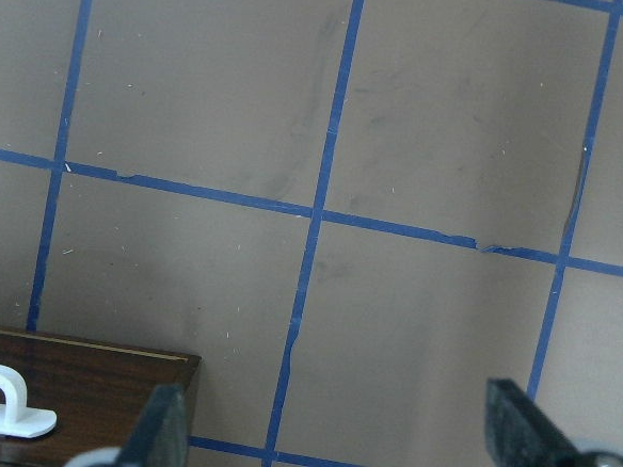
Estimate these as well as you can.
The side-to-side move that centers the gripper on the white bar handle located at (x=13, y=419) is 19.6 cm to the left.
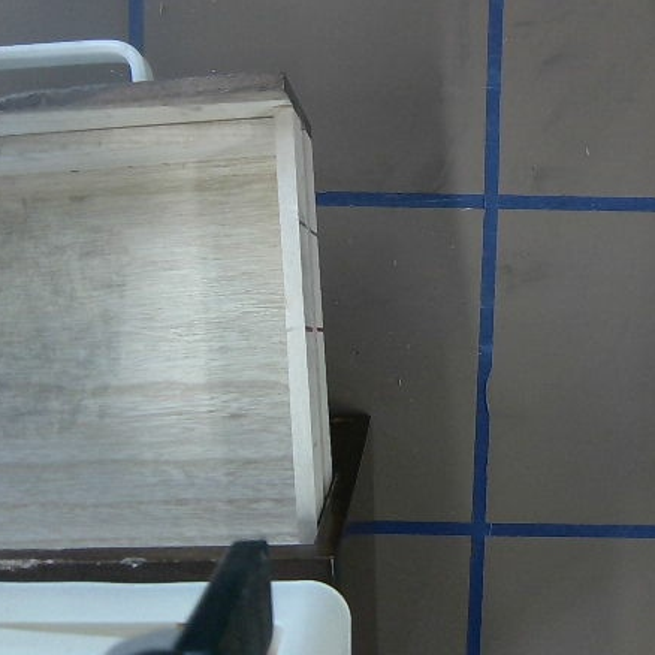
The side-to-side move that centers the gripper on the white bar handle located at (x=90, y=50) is 18.2 cm to the left.
